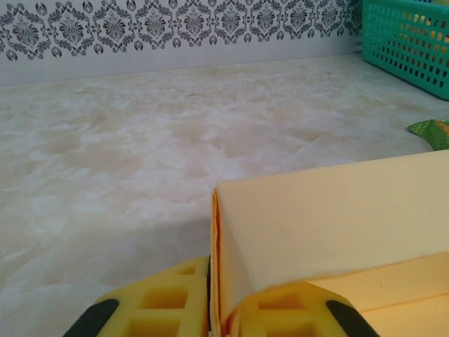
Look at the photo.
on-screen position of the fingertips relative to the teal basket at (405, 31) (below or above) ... below
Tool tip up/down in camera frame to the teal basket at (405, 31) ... up
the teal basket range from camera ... 0.380m
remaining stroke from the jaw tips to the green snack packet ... 0.200m
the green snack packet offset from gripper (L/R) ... right by 0.216m
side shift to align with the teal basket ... right by 0.256m
